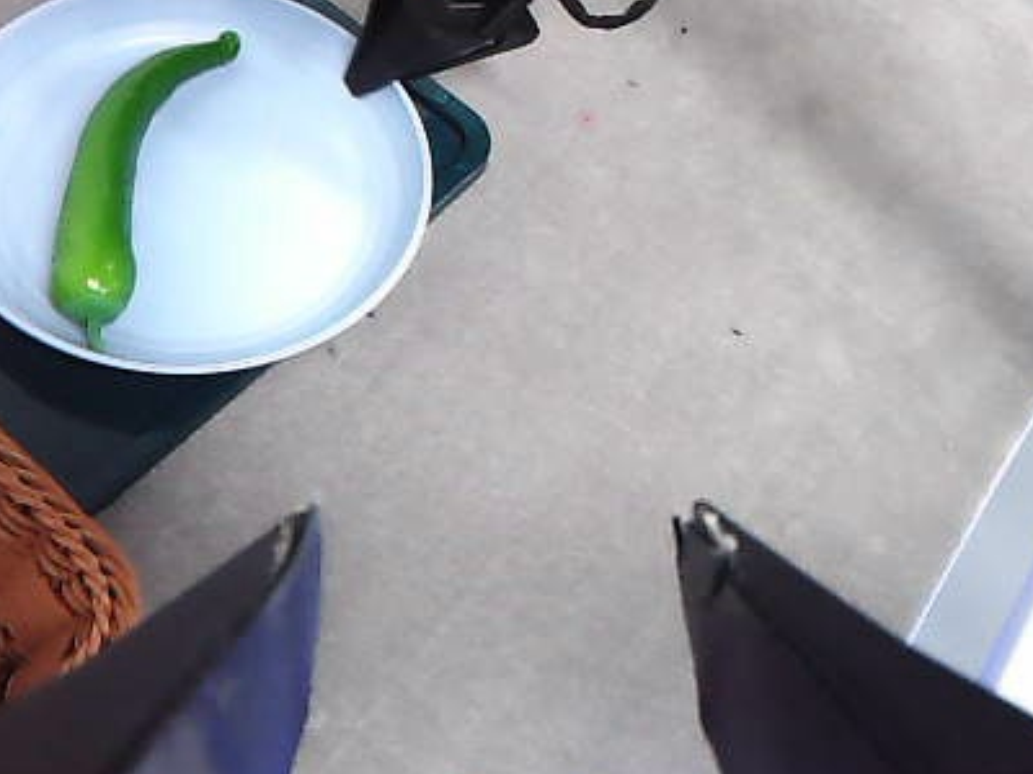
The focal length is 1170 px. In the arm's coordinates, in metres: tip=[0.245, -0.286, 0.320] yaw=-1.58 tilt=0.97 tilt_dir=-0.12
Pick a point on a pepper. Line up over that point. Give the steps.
Pepper: at (117, 179)
Going straight down, the gripper lands: below the picture
Error right in the picture ≈ -0.118 m
Error up in the picture ≈ 0.264 m
Picture right, in the arm's axes = (cos(yaw), sin(yaw)) = (cos(-1.58), sin(-1.58)) = (-0.009, -1.000)
Picture up, in the arm's axes = (-sin(yaw), cos(yaw)) = (1.000, -0.009)
Move = error right × picture right + error up × picture up = -0.118 × (-0.009, -1.000) + 0.264 × (1.000, -0.009) = (0.265, 0.116) m
Goal = tip + move = (0.245, -0.286) + (0.265, 0.116) = (0.510, -0.170) m
Distance to move = √(0.265² + 0.116²) = 0.289 m
Lined up already (within 0.02 m)? 0.289 ≥ 0.02, so no
